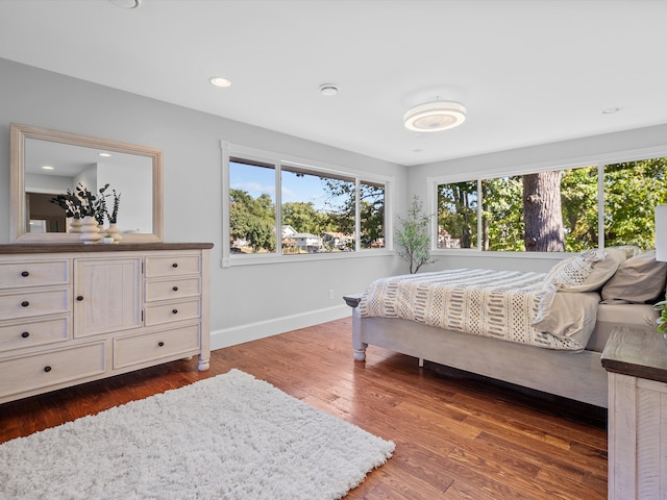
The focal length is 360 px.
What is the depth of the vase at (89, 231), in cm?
266.6
